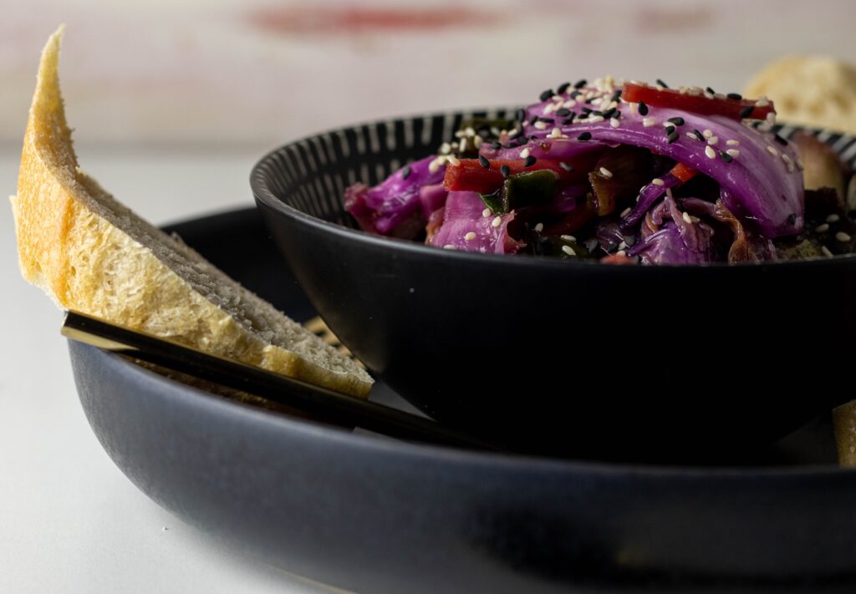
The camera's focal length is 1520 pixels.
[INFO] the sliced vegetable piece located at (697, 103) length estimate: 1.3 in.
